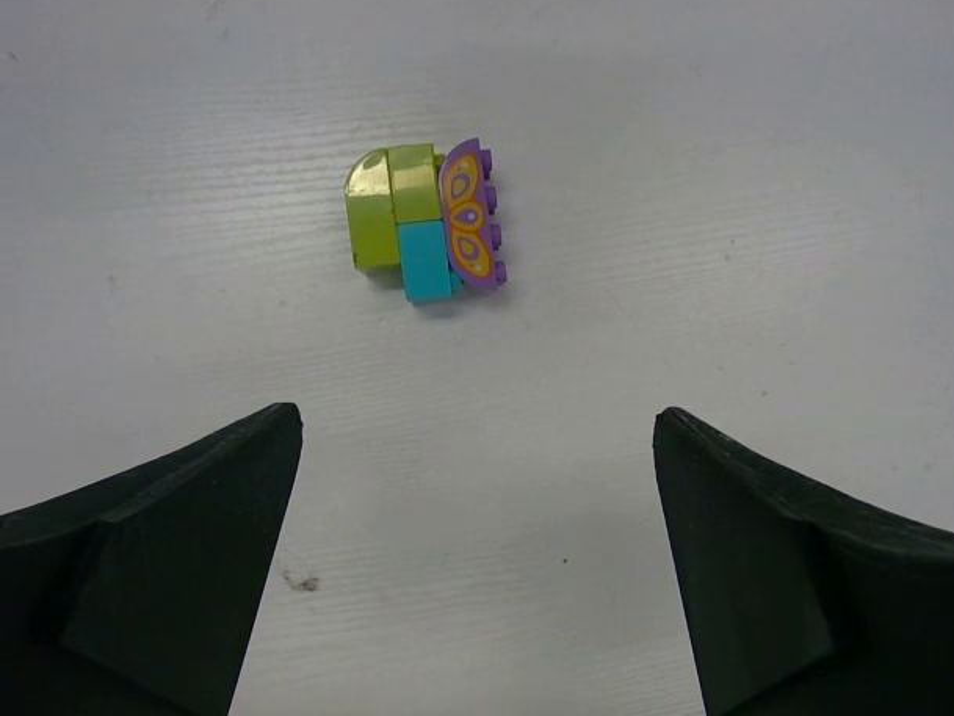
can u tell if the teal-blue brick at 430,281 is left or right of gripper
left

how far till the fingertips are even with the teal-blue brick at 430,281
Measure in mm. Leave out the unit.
98

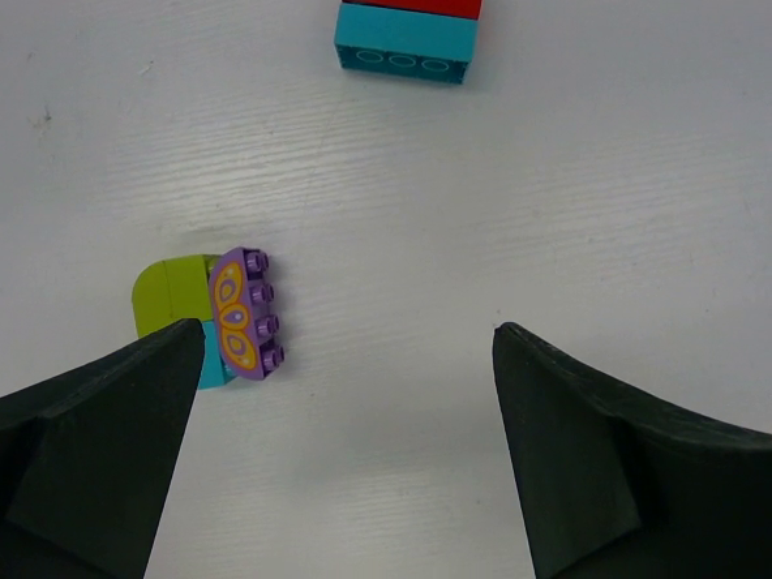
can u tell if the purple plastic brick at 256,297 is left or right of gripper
left

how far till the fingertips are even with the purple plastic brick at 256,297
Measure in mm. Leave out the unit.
61

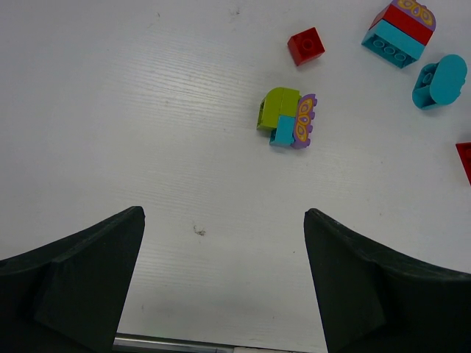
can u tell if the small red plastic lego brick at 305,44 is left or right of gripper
right

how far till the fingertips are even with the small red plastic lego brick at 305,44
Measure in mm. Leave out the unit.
258

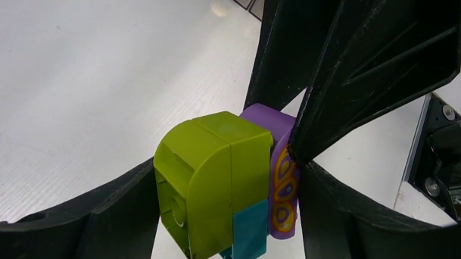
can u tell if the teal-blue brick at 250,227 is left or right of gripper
right

